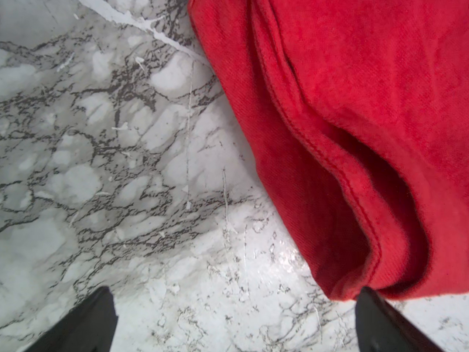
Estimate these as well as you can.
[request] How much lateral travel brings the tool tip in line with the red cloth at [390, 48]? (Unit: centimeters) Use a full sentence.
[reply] In the left-right direction, the red cloth at [390, 48] is displaced from the claw by 8.9 cm right.
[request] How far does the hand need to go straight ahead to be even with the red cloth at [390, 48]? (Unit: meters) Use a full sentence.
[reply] In the gripper's forward direction, the gap from the tips to the red cloth at [390, 48] measures 0.087 m.
